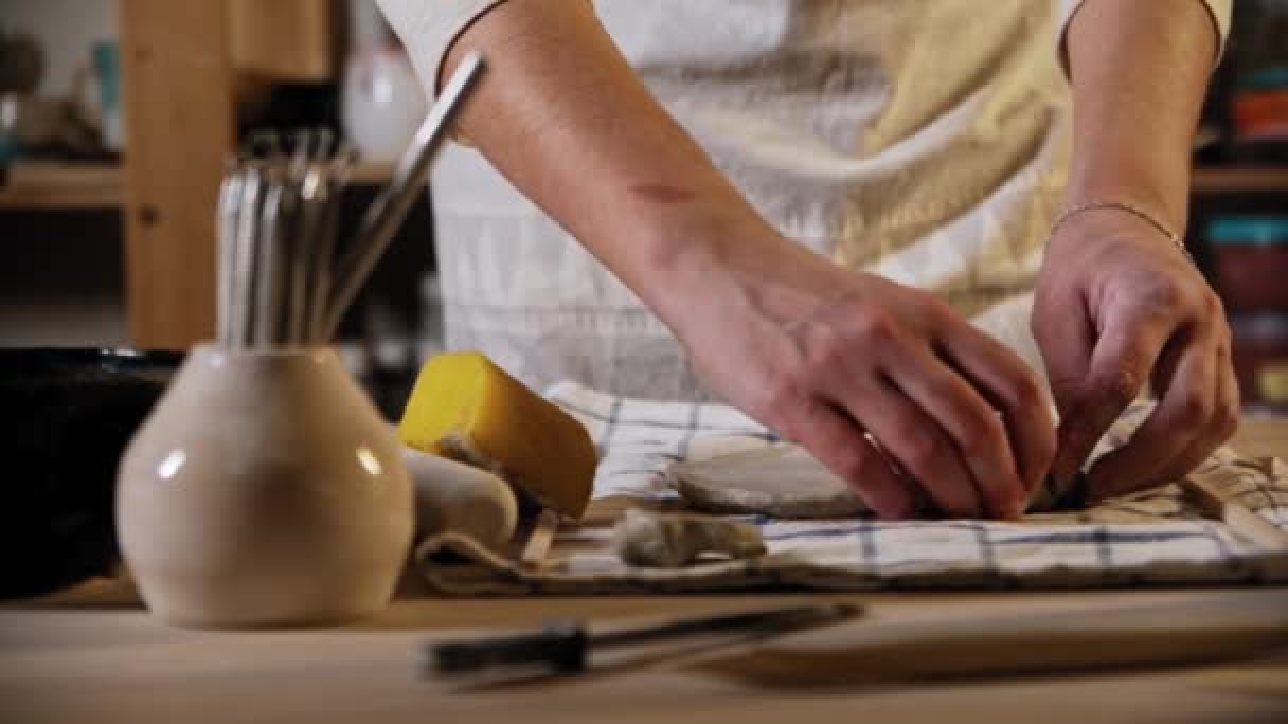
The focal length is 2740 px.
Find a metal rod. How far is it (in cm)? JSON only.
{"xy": [399, 193], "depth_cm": 92.7}
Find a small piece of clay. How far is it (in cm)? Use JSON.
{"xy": [767, 485], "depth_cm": 114.6}
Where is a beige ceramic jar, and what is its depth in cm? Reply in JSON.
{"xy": [263, 494], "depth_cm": 90.8}
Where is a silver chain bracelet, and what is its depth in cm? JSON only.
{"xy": [1128, 210], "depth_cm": 129.8}
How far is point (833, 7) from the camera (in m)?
1.52
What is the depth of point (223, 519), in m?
0.91
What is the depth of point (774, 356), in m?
1.09
